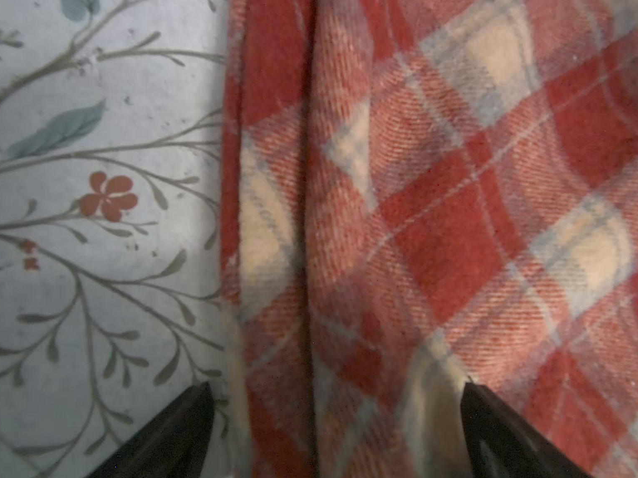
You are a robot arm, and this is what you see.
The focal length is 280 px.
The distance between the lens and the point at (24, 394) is 8 centimeters.
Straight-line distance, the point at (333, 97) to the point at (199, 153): 5 centimeters.
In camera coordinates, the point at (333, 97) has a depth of 9 centimeters.
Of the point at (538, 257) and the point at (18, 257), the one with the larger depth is the point at (538, 257).
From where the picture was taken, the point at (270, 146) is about 9 centimeters away.
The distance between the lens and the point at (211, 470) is 10 centimeters.
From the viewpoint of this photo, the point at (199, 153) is 10 centimeters away.
